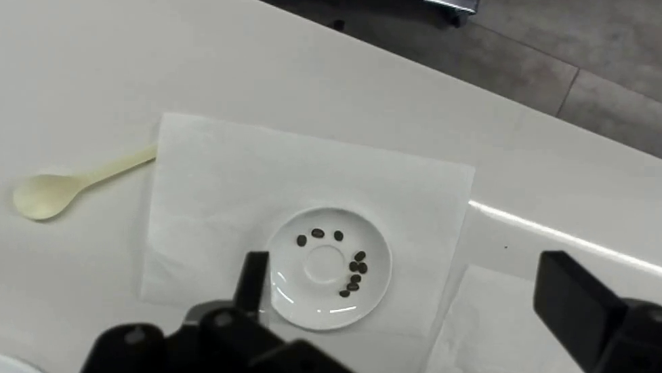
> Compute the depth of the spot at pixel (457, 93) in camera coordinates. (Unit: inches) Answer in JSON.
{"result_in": 17.2}
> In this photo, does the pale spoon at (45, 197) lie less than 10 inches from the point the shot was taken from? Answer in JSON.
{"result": false}
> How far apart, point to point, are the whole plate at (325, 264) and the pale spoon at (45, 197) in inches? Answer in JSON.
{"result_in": 9.7}
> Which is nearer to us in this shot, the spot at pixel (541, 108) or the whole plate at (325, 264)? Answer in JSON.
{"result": "whole plate at (325, 264)"}
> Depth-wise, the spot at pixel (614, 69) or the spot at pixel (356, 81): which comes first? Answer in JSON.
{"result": "spot at pixel (356, 81)"}
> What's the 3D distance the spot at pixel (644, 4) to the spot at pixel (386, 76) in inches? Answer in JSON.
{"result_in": 46.0}
